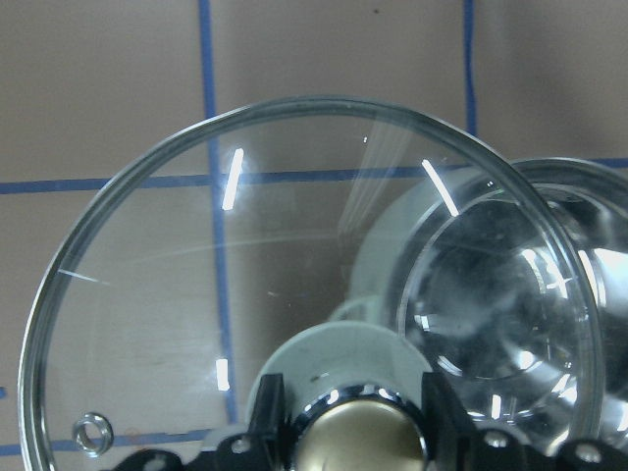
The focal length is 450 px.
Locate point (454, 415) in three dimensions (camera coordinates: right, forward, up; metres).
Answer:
(0.037, 0.123, -0.049)

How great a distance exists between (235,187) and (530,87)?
0.298m

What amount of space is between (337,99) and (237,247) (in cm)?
23.9

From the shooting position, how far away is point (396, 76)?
0.426 m

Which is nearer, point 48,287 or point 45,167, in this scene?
point 48,287

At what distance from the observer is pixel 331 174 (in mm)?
419

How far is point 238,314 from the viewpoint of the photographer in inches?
16.89

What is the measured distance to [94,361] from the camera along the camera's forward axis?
1.359 ft

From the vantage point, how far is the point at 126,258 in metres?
0.417

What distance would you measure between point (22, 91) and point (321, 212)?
28.8 cm

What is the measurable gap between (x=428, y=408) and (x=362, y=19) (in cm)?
38.1

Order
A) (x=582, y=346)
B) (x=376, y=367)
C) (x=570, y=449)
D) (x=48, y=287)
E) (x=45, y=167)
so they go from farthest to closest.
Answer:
(x=45, y=167) → (x=582, y=346) → (x=48, y=287) → (x=376, y=367) → (x=570, y=449)

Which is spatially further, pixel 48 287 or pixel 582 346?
pixel 582 346

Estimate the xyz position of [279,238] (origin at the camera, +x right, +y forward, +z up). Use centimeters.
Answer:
(-3.7, 42.8, -0.4)

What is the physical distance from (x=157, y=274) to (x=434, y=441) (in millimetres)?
352

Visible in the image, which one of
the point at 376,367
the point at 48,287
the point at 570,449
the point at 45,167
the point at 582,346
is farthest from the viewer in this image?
the point at 45,167

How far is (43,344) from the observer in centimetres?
19.3

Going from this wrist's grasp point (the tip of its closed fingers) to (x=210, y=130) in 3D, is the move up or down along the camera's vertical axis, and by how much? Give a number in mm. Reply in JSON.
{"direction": "up", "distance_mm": 106}

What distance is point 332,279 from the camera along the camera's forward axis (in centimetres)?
42.6

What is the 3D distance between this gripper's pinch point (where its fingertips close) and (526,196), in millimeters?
132

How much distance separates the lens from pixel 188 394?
42.9 cm

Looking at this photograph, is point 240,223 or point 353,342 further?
point 240,223

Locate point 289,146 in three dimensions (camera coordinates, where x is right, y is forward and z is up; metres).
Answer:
(-0.026, 0.417, 0.081)

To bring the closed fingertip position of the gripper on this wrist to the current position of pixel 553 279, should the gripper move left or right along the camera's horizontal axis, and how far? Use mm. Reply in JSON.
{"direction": "right", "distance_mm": 118}

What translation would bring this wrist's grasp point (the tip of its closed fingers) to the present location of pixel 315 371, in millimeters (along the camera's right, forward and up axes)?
(-13, 1, 10)

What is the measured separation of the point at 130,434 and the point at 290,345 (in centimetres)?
33.1

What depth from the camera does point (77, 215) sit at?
414 mm
